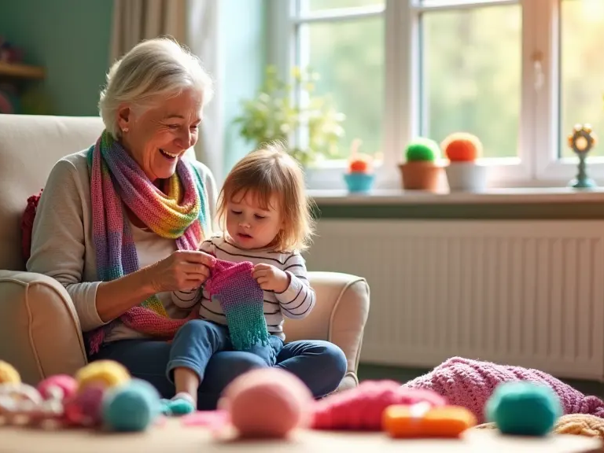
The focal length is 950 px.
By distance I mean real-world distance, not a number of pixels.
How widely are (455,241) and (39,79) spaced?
192 centimetres

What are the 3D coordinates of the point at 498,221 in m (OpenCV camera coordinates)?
(0.64, -0.02, 3.13)

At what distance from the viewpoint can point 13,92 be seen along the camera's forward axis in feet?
13.1

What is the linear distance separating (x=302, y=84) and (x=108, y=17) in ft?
2.72

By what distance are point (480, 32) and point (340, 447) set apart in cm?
261

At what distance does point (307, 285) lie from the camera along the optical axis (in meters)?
1.95

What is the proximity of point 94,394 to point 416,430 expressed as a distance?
395mm

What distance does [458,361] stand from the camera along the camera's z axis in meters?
2.41

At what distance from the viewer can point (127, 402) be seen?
112 cm

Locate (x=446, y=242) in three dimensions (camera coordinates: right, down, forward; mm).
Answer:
(486, 54, 3220)

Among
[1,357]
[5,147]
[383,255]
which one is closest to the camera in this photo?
[1,357]

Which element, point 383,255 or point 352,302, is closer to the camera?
point 352,302

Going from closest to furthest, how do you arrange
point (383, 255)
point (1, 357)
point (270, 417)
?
point (270, 417) → point (1, 357) → point (383, 255)

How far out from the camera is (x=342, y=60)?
3.71 meters

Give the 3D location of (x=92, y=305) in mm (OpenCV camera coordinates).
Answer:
(-413, 156, 1871)

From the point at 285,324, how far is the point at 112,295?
47 centimetres

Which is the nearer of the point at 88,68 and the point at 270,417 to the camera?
the point at 270,417

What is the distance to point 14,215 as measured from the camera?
82.1 inches

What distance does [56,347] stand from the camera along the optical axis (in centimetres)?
177

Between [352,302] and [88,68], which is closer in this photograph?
[352,302]

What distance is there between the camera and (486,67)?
3416 mm

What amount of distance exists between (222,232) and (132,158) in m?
0.25

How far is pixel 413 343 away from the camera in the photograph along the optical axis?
10.9ft
